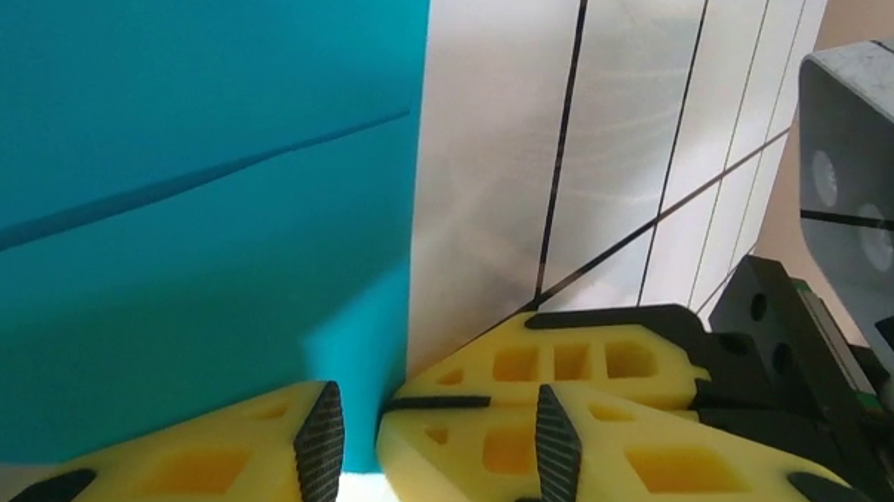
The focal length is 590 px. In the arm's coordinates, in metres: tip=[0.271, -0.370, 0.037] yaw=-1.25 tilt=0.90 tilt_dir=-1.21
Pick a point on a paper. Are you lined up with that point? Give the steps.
Paper: pixel (181, 134)
Going straight down, the gripper lands at: (342, 352)
Error right in the image: about -0.022 m
Error up in the image: about 0.046 m
Image right, in the arm's axes = (cos(yaw), sin(yaw)) = (cos(-1.25), sin(-1.25)) = (0.315, -0.949)
Image up, in the arm's axes = (-sin(yaw), cos(yaw)) = (0.949, 0.315)
Move = error right * image right + error up * image up = -0.022 * (0.315, -0.949) + 0.046 * (0.949, 0.315) = (0.037, 0.035) m
Target = tip + move = (0.271, -0.370) + (0.037, 0.035) = (0.308, -0.335) m
Length of the move = sqrt(0.037^2 + 0.035^2) = 0.051 m
Lined up (within 0.02 m)? 0.051 >= 0.02, so no
